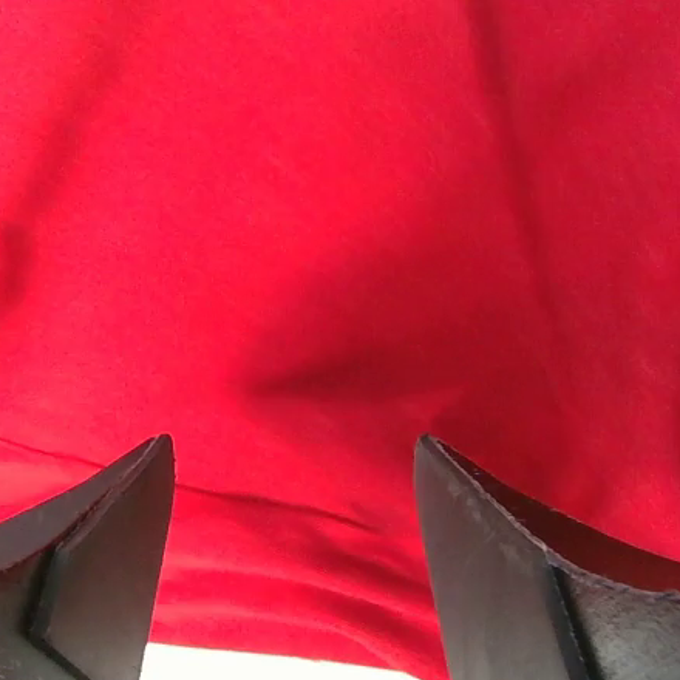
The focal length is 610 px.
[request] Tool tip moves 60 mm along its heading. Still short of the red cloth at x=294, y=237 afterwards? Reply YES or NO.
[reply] NO
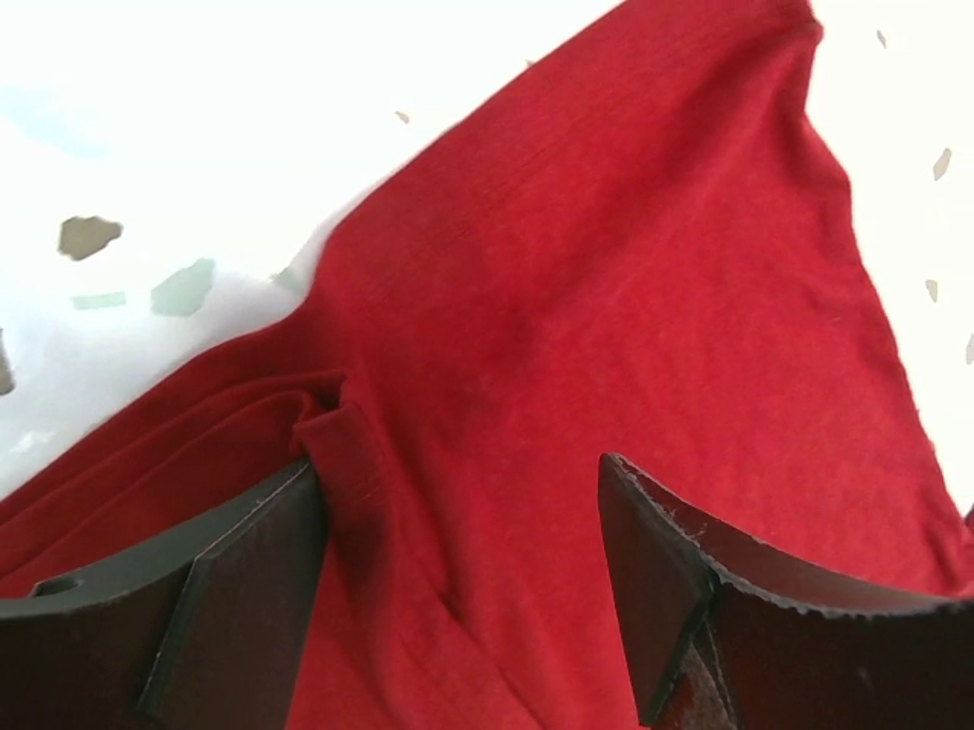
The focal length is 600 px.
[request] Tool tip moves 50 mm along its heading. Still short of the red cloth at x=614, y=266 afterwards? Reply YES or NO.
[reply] YES
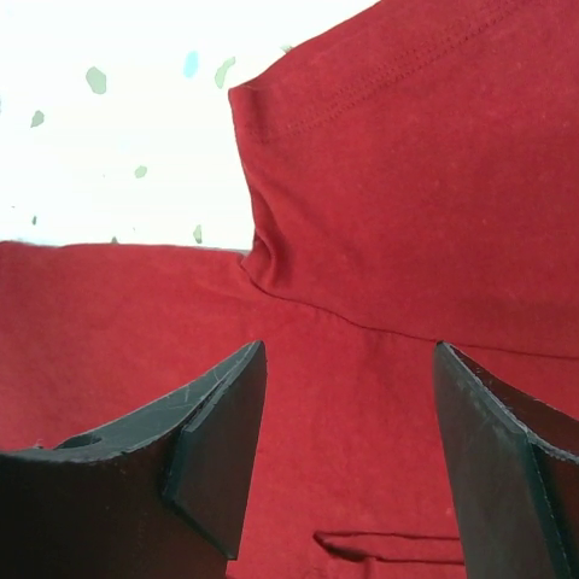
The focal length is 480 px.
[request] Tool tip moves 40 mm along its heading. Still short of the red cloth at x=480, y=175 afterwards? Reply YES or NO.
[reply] YES
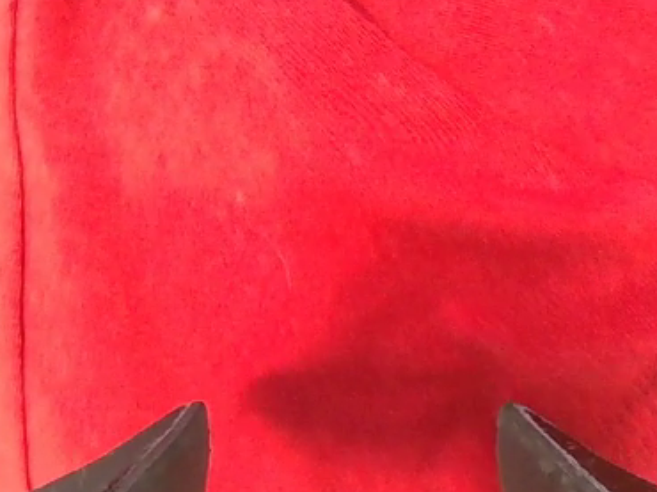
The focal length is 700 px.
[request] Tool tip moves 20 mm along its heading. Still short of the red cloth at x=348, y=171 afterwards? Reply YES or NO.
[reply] YES
